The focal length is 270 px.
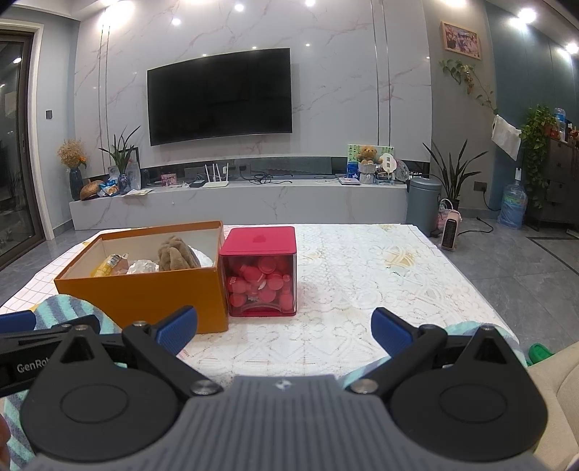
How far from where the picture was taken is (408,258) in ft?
1.965

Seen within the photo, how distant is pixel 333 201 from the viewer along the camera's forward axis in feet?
6.256

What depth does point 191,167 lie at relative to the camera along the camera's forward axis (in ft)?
6.871

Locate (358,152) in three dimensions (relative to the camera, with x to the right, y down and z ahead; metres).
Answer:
(0.545, -0.699, 1.958)

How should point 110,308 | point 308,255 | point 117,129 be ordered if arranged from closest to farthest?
point 110,308, point 308,255, point 117,129

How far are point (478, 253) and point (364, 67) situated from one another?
5.147 feet

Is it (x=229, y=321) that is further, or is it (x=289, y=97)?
(x=289, y=97)

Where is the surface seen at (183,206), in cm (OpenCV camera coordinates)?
(-79.7, -29.1, 198.6)

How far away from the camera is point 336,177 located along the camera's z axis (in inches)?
80.61

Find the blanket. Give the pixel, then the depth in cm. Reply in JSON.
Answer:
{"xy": [69, 308], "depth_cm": 21.2}

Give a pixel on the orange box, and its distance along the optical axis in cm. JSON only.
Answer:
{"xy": [145, 290], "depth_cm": 34.4}

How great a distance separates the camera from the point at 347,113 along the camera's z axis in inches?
73.35

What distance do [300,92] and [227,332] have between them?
1906mm

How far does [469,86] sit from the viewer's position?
164.6 cm

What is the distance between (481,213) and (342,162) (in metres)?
1.445

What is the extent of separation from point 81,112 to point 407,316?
298.1cm

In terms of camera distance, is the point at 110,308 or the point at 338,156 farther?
the point at 338,156

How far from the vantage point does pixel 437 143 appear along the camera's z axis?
1888mm

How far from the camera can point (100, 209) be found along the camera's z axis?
6.653 feet
